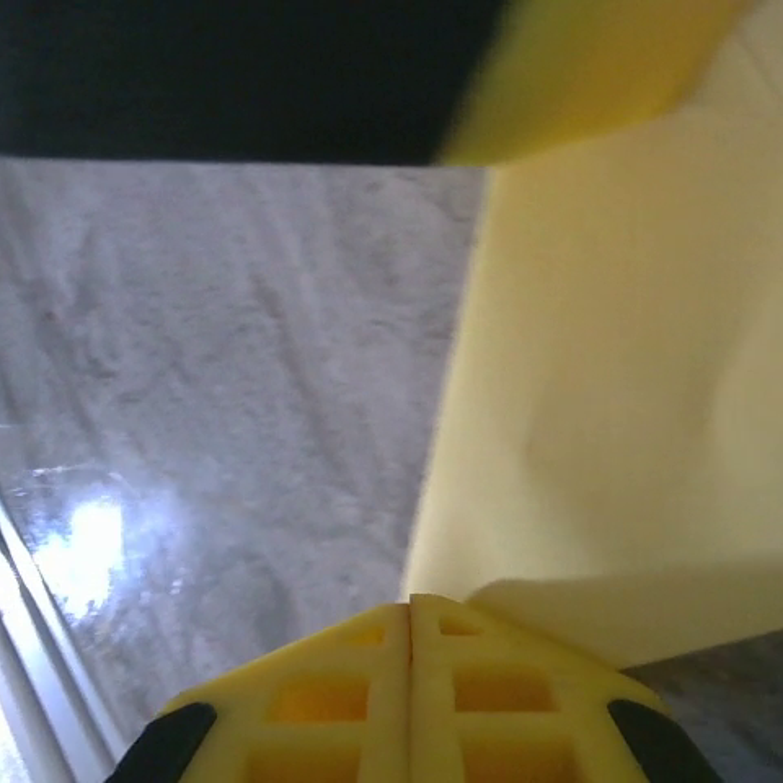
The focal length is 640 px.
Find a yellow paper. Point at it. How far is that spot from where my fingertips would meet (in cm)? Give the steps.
Where the fingertips would meet: pixel (410, 633), depth ≈ 9.3 cm
Yellow paper: pixel (679, 460), depth ≈ 7.7 cm
Forward = object depth - fingertip depth = 7.7 - 9.3 = -1.6 cm
Right of the fingertips ≈ 3.2 cm
Down from the fingertips ≈ -2.7 cm
Straight-line distance = sqrt(forward^2 + right^2 + down^2) = sqrt((-1.6)^2 + 3.2^2 + (-2.7)^2) = 4.5 cm
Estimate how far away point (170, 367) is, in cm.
14.6
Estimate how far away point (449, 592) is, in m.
0.10
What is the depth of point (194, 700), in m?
0.07
